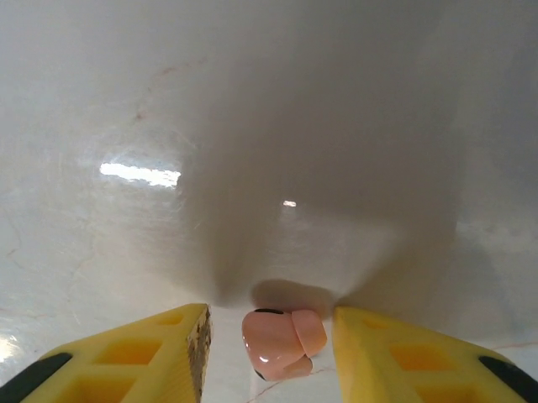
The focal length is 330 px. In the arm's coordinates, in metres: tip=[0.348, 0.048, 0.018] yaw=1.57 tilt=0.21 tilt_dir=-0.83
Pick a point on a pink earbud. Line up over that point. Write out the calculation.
Pink earbud: at (281, 340)
Where the gripper would land: (272, 319)
Error right in the image: about 0.004 m
Error up in the image: about 0.004 m
Image right, in the arm's axes = (cos(yaw), sin(yaw)) = (cos(1.57), sin(1.57)) = (0.001, 1.000)
Image up, in the arm's axes = (-sin(yaw), cos(yaw)) = (-1.000, 0.001)
Move = error right * image right + error up * image up = 0.004 * (0.001, 1.000) + 0.004 * (-1.000, 0.001) = (-0.004, 0.004) m
Target = tip + move = (0.348, 0.048) + (-0.004, 0.004) = (0.344, 0.052) m
Distance to move = sqrt((-0.004)^2 + 0.004^2) = 0.006 m
Lined up before the move (within 0.02 m)? 0.006 < 0.02, so yes
